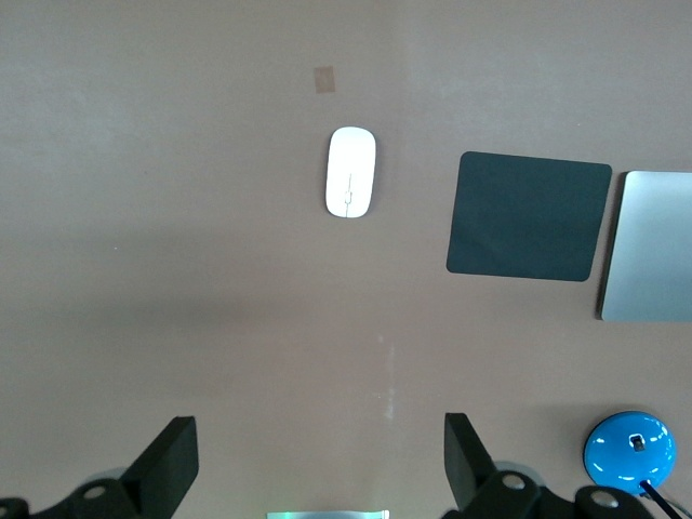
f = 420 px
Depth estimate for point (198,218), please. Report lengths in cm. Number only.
54.4

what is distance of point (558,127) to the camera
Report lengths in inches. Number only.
21.2

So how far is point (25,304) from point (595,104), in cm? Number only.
79.7

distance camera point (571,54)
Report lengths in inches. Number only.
20.4

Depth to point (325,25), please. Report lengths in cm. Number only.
49.7

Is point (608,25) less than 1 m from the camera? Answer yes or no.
yes

